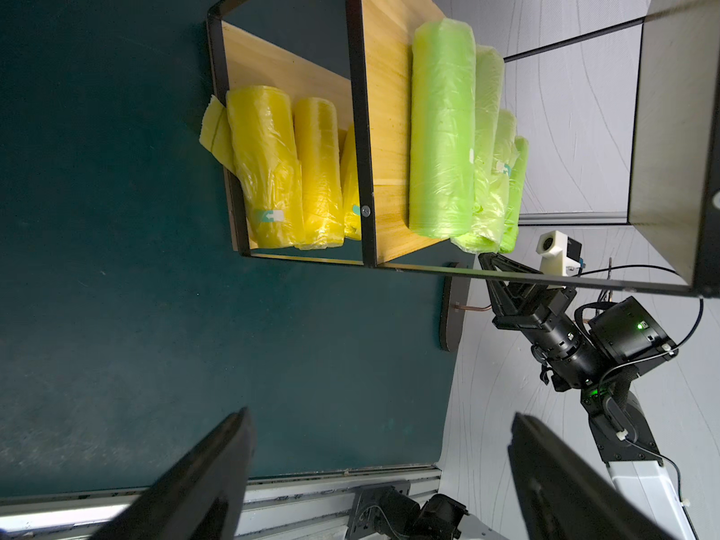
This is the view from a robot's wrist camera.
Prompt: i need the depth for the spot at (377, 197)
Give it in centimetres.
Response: 20.1 centimetres

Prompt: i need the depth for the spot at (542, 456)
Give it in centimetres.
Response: 7.6 centimetres

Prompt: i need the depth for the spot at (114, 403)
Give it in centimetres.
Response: 25.2 centimetres

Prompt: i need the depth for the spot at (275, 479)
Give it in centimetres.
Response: 37.9 centimetres

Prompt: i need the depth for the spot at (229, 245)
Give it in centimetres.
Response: 31.0 centimetres

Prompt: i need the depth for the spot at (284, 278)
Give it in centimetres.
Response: 36.4 centimetres

